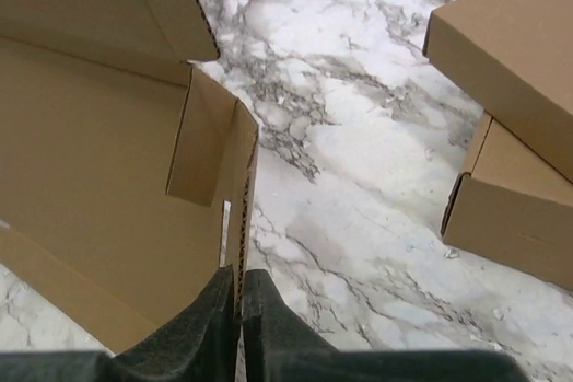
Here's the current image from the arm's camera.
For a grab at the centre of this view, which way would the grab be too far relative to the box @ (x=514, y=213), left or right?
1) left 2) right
1) left
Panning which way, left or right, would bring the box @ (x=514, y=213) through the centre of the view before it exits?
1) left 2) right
2) right
